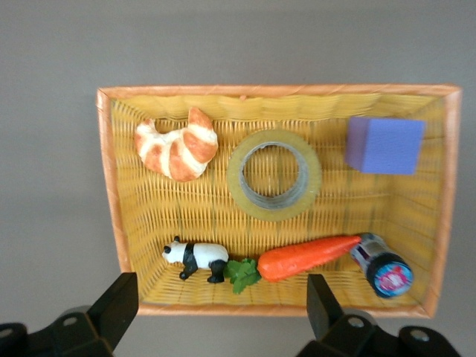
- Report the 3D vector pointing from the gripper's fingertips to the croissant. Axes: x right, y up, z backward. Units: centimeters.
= (-6.1, 9.4, -17.3)
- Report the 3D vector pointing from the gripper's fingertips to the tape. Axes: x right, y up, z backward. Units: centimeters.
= (5.9, 3.0, -18.9)
